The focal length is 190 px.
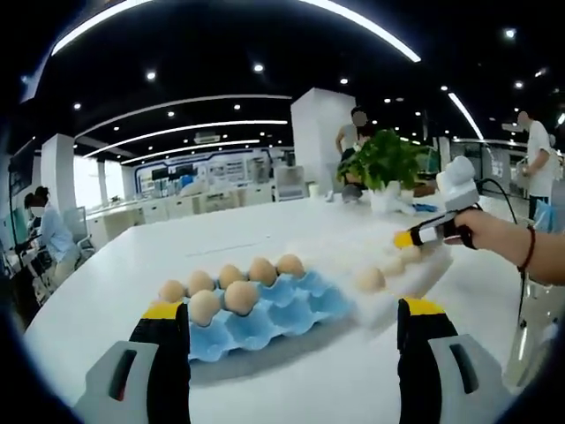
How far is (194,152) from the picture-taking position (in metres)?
5.274

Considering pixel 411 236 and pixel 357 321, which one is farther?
pixel 411 236

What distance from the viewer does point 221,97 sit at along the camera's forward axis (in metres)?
3.197

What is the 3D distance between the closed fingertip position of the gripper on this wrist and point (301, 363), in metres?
0.101

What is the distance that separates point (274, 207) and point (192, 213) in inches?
75.07

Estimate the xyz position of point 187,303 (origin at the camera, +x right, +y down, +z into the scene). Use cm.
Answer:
(-12.7, 10.9, 19.3)

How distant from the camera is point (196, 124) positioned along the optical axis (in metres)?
4.317

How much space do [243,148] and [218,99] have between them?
2241mm

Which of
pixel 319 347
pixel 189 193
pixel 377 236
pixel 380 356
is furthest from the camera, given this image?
pixel 189 193

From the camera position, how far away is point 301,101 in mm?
3482

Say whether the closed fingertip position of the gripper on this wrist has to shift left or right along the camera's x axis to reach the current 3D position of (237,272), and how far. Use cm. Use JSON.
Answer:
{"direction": "left", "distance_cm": 7.0}

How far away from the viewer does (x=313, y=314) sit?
0.616ft

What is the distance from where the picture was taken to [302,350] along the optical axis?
0.164 meters

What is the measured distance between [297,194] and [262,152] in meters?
3.447

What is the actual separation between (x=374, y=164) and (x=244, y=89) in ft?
12.055

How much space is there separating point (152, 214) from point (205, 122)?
135.10 inches

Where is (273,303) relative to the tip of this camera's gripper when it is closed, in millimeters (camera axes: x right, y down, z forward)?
(-15, 48, 72)

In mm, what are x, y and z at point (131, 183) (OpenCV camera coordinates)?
(-5297, -1124, 4606)

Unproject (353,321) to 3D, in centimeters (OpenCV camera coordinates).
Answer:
(8.0, 13.0, 19.6)

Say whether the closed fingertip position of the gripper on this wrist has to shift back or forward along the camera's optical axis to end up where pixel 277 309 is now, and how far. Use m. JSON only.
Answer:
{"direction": "forward", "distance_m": 0.071}

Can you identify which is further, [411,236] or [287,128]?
[287,128]

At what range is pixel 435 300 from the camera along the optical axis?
189 mm

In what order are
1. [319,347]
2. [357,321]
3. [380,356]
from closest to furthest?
1. [380,356]
2. [319,347]
3. [357,321]

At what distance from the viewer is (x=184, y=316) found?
0.083 metres

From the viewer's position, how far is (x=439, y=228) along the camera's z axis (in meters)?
0.229

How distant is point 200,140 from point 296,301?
5.937 meters

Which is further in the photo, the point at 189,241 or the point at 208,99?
the point at 208,99
